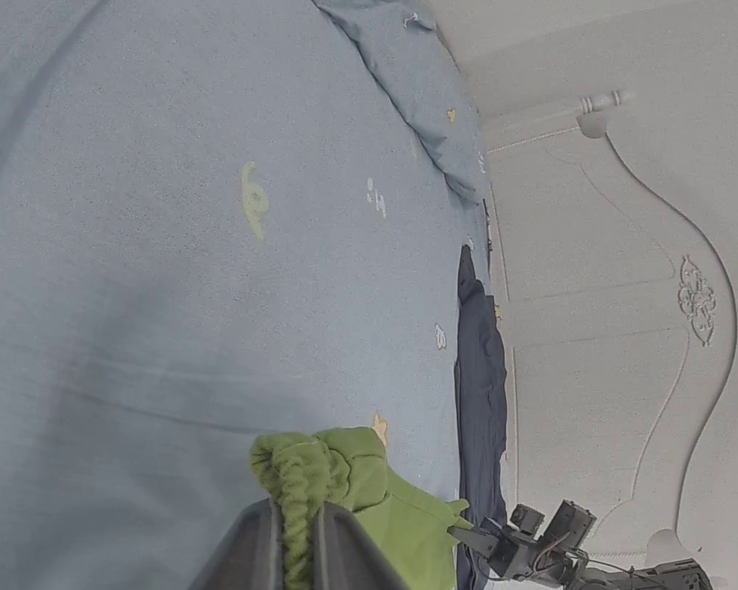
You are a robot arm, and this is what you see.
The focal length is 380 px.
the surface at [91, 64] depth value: 5.0 inches
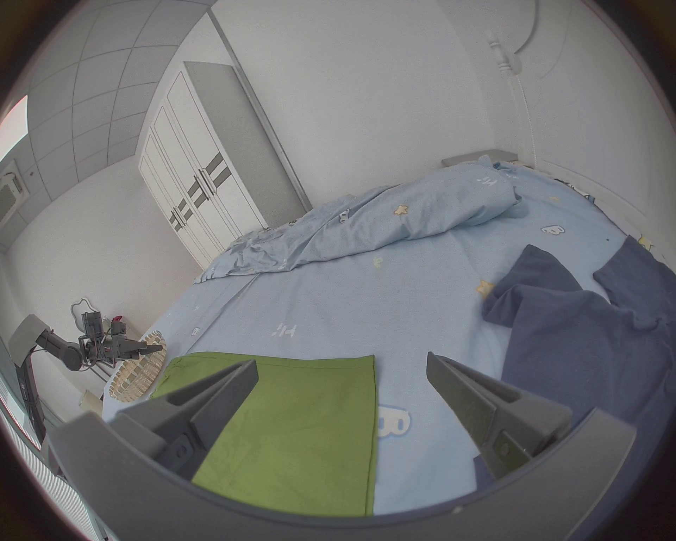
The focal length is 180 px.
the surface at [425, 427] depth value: 4.9 inches
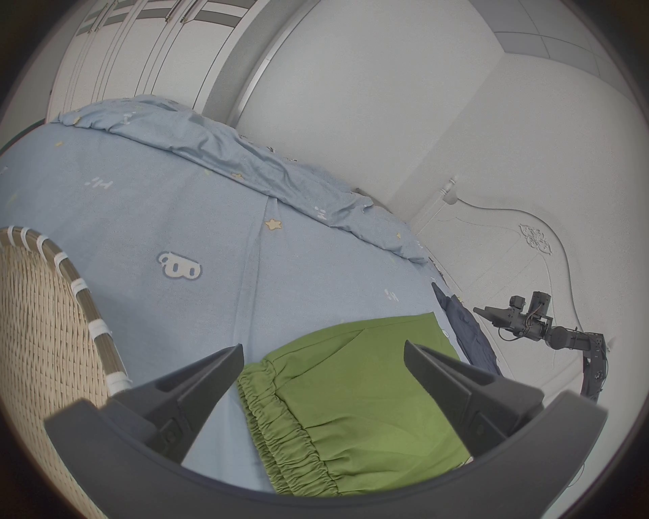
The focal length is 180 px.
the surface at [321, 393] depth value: 5.5 inches
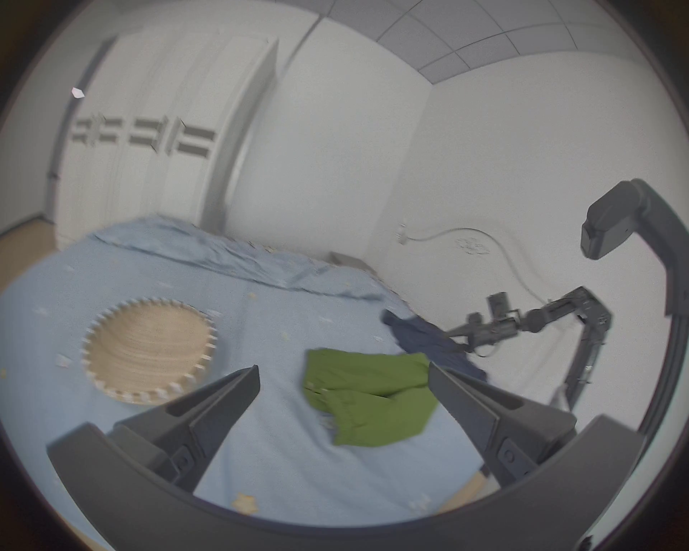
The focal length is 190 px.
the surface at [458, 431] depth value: 14.9 inches
